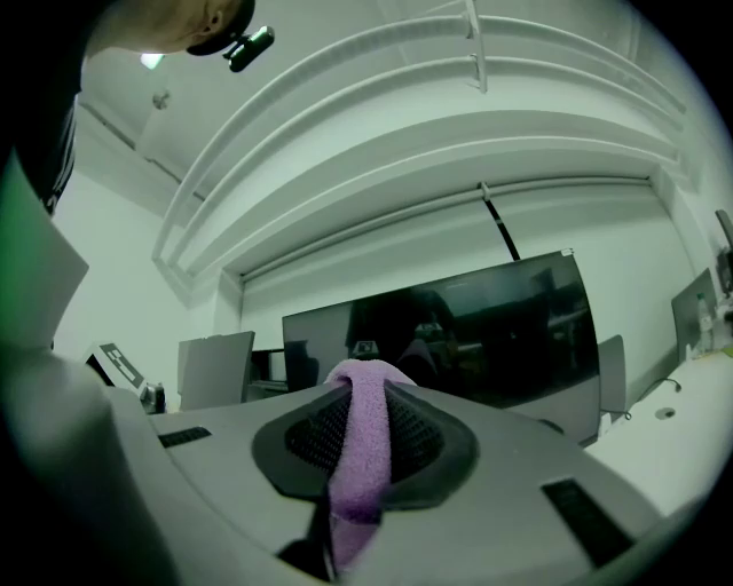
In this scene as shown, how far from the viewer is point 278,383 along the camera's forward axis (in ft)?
3.252

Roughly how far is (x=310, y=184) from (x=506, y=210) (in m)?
1.039

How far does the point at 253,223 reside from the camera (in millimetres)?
1034

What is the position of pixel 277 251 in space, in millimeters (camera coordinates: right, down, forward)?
(-609, -294, 1058)

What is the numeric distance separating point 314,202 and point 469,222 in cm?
79.1

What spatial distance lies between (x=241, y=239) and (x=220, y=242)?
8.22 inches

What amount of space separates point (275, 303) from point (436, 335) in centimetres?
106.4

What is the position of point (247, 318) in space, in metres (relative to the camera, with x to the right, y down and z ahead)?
(-0.909, 0.176, 1.140)

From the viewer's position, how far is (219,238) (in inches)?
42.89

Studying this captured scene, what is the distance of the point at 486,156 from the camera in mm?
557

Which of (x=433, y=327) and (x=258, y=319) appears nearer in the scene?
(x=433, y=327)

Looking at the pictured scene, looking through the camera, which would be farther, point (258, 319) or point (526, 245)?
point (258, 319)

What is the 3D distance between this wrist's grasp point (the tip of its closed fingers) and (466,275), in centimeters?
25.5

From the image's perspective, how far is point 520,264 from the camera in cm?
24.0

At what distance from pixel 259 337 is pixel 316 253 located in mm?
679

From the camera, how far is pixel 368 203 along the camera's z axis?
80.5 centimetres

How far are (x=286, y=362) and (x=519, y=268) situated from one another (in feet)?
1.658

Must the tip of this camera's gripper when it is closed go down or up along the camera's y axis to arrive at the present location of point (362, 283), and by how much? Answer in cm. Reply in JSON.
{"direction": "up", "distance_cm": 11.2}

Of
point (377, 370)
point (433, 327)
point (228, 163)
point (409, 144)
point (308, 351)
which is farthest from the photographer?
point (228, 163)

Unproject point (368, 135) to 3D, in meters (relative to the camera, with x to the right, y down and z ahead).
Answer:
(-0.005, -0.784, 0.672)

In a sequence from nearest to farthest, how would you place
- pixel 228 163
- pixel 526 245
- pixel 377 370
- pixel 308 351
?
1. pixel 377 370
2. pixel 308 351
3. pixel 526 245
4. pixel 228 163

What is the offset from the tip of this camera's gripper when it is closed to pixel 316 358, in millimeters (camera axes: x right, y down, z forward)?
(-103, 80, 235)

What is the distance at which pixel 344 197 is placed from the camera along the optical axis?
761 mm

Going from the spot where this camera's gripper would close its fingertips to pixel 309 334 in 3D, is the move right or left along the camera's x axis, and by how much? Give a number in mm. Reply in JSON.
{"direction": "left", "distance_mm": 122}

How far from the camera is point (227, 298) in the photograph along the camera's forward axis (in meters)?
1.122

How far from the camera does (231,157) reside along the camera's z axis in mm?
1369
